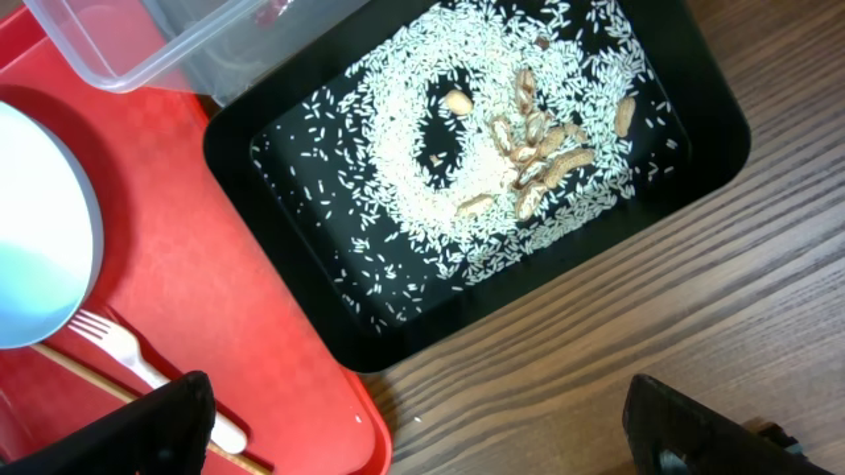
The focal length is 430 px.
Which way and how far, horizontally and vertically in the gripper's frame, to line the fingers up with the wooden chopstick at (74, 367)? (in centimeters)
Left 27.4 centimeters, down 16.3 centimeters

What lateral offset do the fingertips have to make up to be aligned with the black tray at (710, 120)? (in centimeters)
Right 16.6 centimeters

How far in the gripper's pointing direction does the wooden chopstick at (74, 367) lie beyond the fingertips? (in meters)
Approximately 0.189 meters

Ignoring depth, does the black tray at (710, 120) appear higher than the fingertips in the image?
Yes

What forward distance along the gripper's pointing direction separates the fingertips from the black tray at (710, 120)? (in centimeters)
Approximately 17.7 centimeters

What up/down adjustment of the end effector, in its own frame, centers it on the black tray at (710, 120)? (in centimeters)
Up 3.1 centimeters

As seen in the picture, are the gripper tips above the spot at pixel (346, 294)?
No

